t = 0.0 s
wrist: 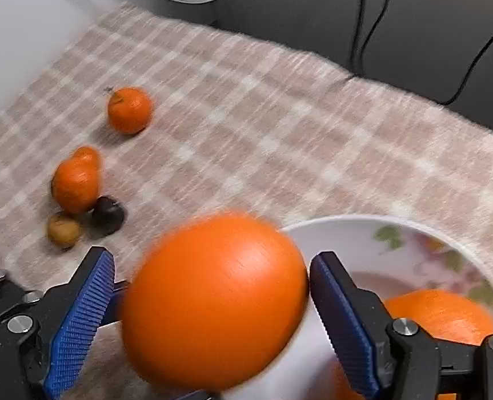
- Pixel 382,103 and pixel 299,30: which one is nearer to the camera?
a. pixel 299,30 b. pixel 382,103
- b.
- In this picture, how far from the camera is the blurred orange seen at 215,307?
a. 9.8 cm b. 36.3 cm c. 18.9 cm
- a.
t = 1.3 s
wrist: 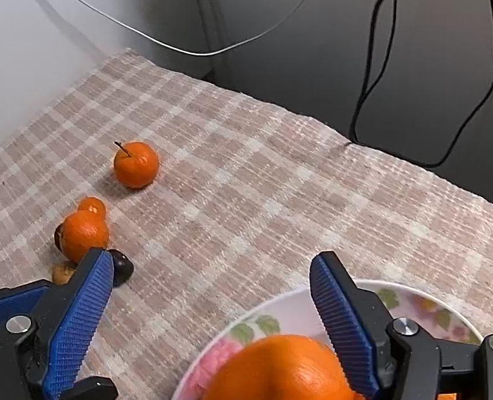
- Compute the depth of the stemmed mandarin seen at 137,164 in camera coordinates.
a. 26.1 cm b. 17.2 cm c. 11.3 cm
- a.
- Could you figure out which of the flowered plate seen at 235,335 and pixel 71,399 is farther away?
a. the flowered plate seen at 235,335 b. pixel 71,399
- a.
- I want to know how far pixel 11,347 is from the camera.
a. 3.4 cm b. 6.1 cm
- b.
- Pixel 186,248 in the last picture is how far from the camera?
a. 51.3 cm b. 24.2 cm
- b.
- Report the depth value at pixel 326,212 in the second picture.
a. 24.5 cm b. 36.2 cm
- a.
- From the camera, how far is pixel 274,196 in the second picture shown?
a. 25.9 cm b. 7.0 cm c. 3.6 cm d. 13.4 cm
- a.
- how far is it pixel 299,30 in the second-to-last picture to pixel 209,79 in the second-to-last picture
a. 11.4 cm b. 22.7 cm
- b.
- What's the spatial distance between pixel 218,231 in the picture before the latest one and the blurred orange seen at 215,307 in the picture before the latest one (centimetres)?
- 2.4 cm
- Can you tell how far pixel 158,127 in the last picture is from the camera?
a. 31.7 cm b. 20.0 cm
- a.
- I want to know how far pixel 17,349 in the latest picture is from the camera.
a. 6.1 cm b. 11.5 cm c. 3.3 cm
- a.
